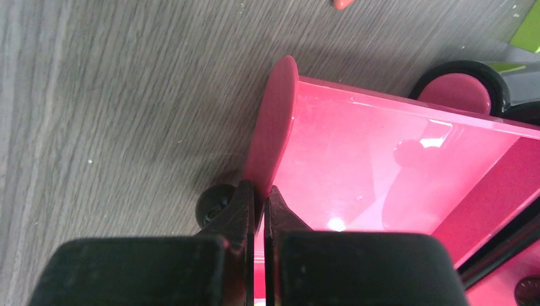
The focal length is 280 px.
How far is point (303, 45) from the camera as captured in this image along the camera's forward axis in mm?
141

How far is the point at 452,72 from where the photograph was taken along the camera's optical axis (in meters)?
0.209

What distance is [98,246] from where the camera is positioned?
0.033 m

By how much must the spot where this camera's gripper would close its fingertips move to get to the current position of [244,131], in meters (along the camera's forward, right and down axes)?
(0.008, -0.010, -0.033)

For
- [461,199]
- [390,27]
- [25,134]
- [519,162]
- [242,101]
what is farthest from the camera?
[461,199]

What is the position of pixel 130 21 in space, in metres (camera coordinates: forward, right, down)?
(0.095, -0.047, -0.047)

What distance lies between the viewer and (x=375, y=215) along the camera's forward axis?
22.6 centimetres

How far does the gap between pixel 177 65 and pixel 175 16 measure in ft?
0.061

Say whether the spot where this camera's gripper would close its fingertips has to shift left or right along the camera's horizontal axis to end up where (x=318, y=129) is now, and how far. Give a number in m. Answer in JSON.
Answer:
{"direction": "right", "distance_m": 0.034}

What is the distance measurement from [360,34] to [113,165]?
14.9cm

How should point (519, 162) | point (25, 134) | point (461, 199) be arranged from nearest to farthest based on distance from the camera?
point (25, 134) → point (519, 162) → point (461, 199)

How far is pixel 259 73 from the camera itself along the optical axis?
0.137 meters

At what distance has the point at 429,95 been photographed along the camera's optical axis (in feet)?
0.713

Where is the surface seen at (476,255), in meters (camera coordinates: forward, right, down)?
(0.230, 0.177, 0.083)

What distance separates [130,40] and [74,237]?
0.107 metres

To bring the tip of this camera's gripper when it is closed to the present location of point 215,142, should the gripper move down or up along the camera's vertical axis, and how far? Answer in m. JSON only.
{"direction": "up", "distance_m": 0.026}

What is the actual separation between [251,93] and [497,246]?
22.9 centimetres

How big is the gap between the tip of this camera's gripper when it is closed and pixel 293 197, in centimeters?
5.2

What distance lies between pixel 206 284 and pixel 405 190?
0.216 m

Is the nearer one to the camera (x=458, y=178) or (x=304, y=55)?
(x=304, y=55)

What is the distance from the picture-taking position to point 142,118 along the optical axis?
0.120 meters

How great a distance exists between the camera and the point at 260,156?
135mm

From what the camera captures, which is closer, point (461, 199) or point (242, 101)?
point (242, 101)

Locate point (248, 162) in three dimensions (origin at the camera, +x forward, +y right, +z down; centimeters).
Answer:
(15.4, -1.0, 0.3)

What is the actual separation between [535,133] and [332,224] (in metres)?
0.146

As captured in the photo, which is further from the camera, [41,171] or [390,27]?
[390,27]

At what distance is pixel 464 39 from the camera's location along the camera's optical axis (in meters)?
0.222
